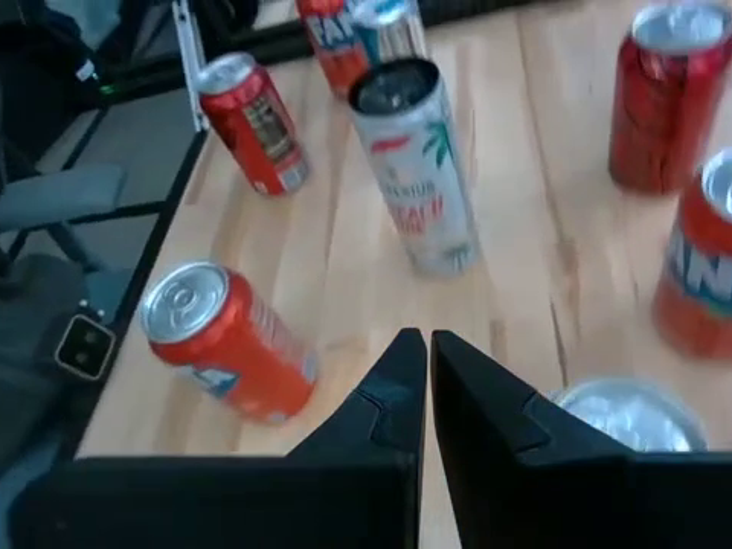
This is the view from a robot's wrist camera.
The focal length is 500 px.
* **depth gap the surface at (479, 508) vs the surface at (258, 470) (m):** 0.036
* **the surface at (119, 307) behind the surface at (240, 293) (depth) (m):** 0.193
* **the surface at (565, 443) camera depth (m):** 0.059
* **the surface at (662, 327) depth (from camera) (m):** 0.293
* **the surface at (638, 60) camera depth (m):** 0.291
